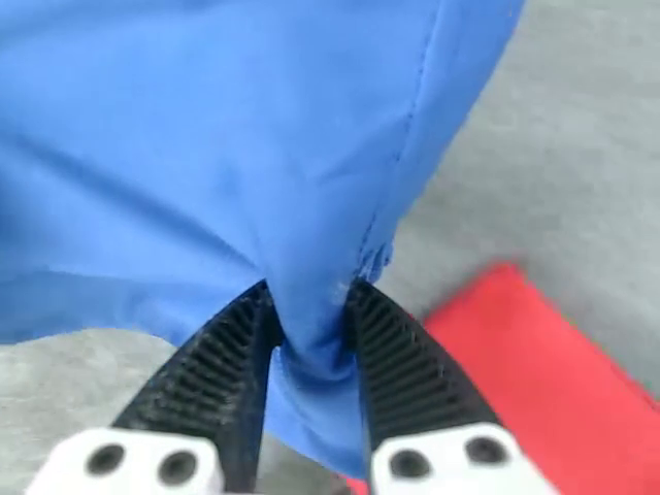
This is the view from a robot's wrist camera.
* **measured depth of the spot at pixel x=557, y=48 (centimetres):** 27.1
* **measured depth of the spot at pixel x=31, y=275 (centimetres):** 22.6
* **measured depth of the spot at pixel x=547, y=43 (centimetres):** 27.0
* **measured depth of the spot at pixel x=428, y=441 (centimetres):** 7.7
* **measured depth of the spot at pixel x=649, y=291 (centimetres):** 29.3
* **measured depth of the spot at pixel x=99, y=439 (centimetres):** 7.7
